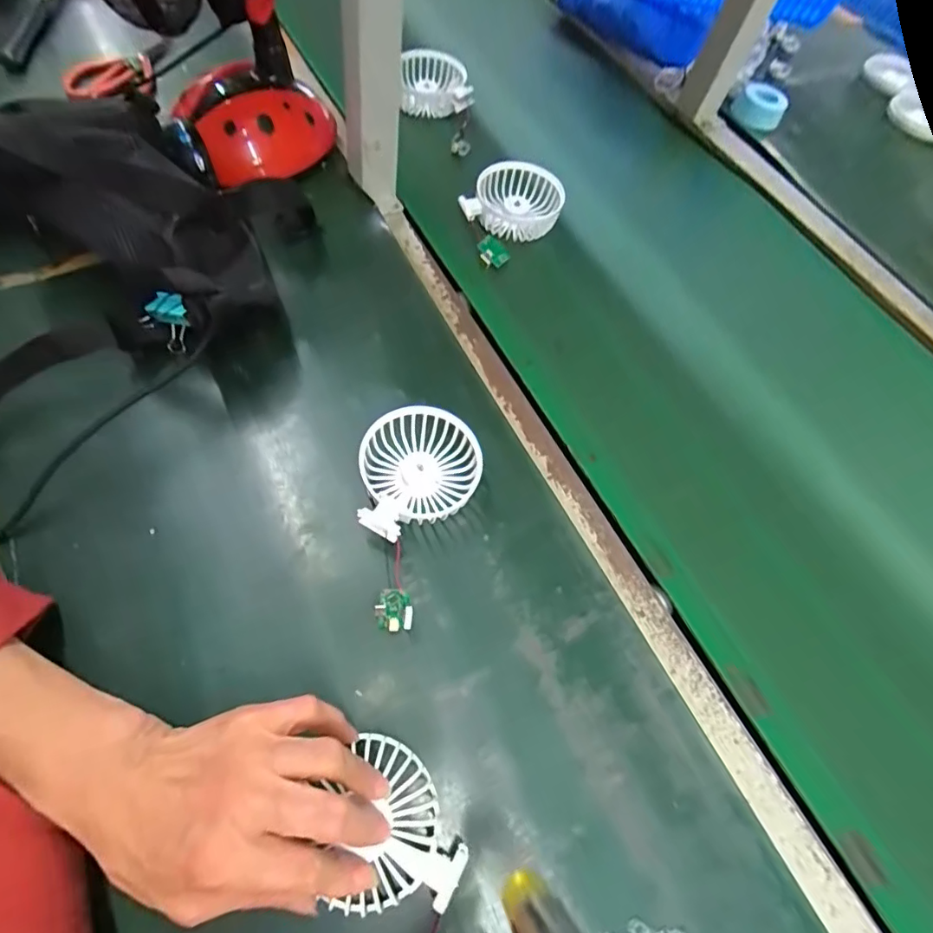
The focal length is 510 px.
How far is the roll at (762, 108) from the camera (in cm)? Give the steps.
Endpoints: (735, 92), (780, 123)
Real size: about 6.7 cm
Size in the image = sqrt((780 - 735)^2 + (123 - 92)^2) = 55 px
Distance = focal length * real size / size in the image = 510 * 6.7 / 55 = 62.1 cm
